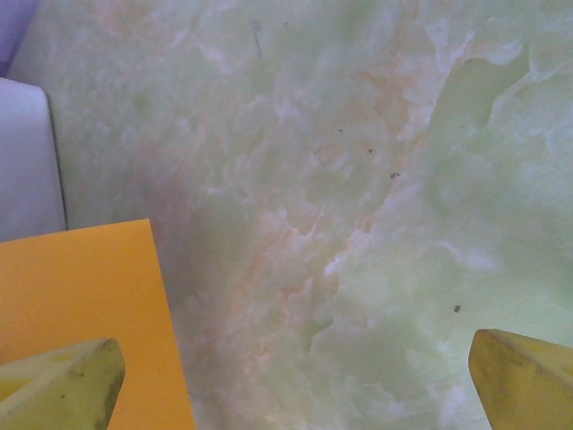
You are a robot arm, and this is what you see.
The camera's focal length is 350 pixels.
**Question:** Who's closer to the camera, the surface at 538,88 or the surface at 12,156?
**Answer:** The surface at 538,88.

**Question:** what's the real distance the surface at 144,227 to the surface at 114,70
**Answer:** 0.202 metres.

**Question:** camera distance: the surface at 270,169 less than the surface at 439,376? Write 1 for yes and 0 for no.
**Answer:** 0

